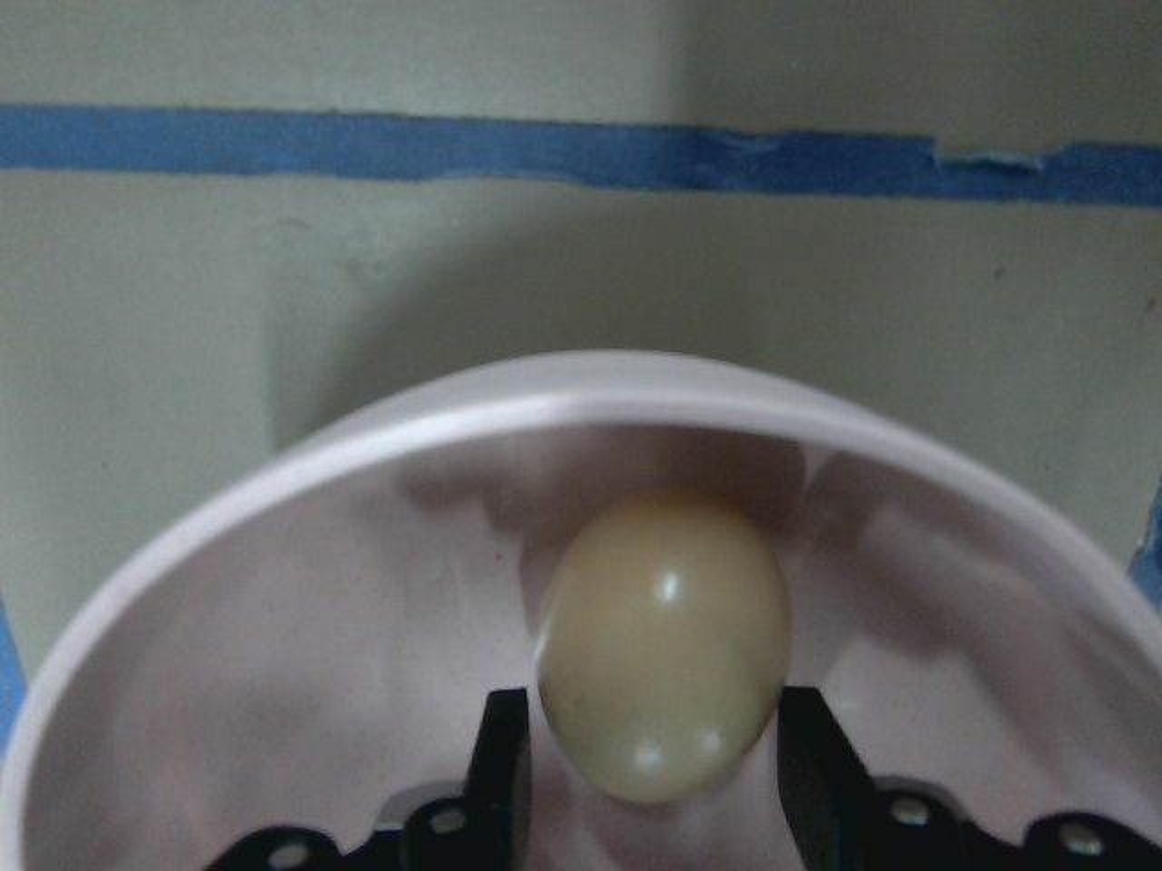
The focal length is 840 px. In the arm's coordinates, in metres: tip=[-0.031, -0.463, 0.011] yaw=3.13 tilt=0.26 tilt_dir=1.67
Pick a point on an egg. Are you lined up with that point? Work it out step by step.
Egg: at (663, 639)
Spot straight below the gripper: (641, 673)
Gap right in the picture ≈ 0.000 m
Gap up in the picture ≈ 0.038 m
Picture right, in the arm's axes = (cos(yaw), sin(yaw)) = (cos(3.13), sin(3.13)) = (-1.000, 0.012)
Picture up, in the arm's axes = (-sin(yaw), cos(yaw)) = (-0.012, -1.000)
Move = gap right × picture right + gap up × picture up = 0.000 × (-1.000, 0.012) + 0.038 × (-0.012, -1.000) = (0.000, -0.038) m
New position = tip + move = (-0.031, -0.463) + (0.000, -0.038) = (-0.031, -0.501) m
Distance to move = √(0.000² + (-0.038)²) = 0.038 m
Lined up (within 0.02 m)? 0.038 ≥ 0.02, so no
